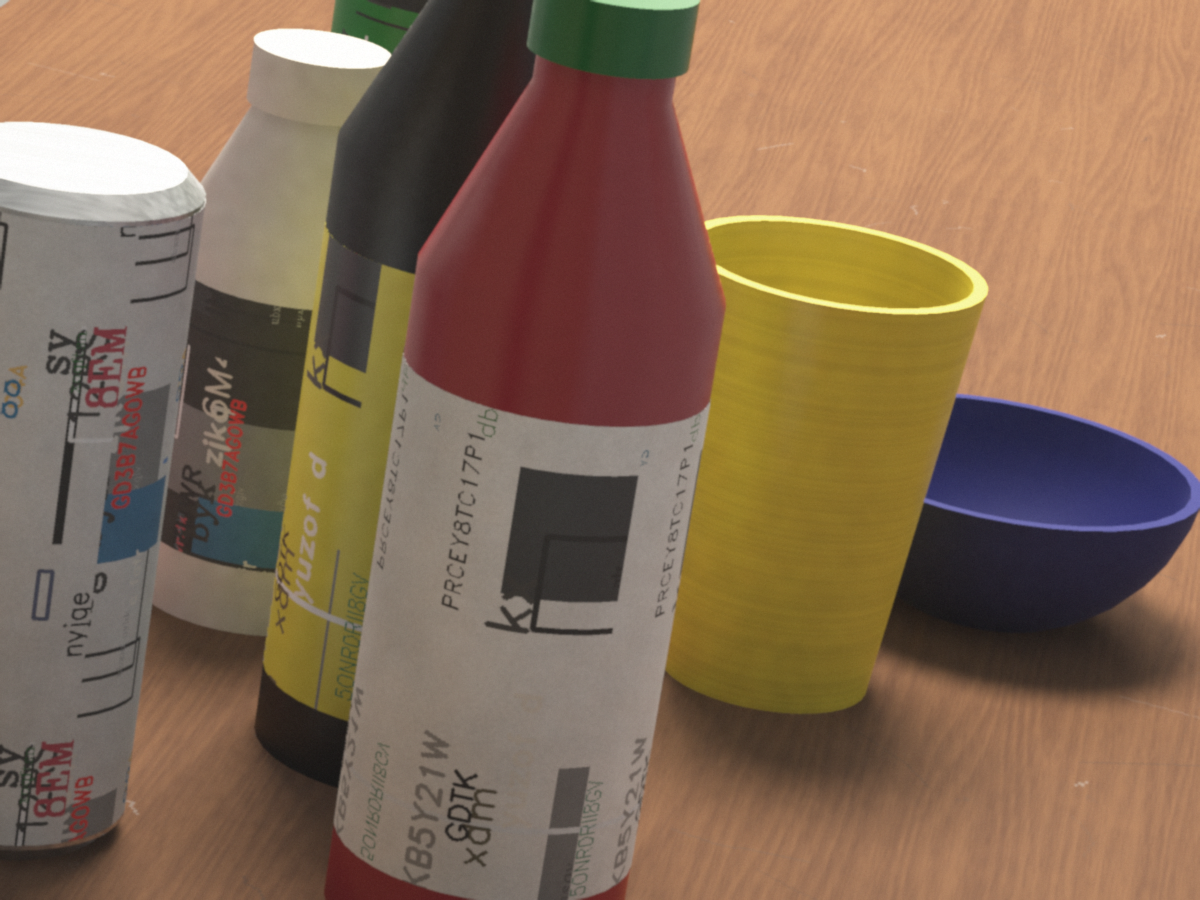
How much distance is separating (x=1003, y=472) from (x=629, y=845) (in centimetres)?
28.5

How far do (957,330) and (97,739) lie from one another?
0.732 ft

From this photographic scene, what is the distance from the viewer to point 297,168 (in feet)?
3.282

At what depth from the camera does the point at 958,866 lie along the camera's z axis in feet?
3.165

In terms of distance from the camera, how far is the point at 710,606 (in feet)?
3.368

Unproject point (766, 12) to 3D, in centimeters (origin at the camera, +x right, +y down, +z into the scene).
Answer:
(6.0, -15.8, 168.5)

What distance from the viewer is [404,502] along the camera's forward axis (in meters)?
0.864

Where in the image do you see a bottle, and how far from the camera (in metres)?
(537,487), 0.849 metres

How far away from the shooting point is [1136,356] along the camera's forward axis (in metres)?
1.340

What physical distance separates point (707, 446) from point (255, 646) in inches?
4.25

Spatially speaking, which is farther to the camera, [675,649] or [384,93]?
[675,649]

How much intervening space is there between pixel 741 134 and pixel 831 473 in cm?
51.6

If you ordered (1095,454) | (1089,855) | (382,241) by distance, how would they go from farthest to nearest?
1. (1095,454)
2. (1089,855)
3. (382,241)

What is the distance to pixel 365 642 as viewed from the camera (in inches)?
34.69

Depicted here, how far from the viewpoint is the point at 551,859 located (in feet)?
2.870

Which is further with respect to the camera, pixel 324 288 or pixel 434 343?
pixel 324 288

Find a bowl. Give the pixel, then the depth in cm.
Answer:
(1045, 488), 115.0 cm

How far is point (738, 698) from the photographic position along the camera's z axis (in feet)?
3.382

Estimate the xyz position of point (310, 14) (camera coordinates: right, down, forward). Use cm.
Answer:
(-9.8, -14.7, 157.6)
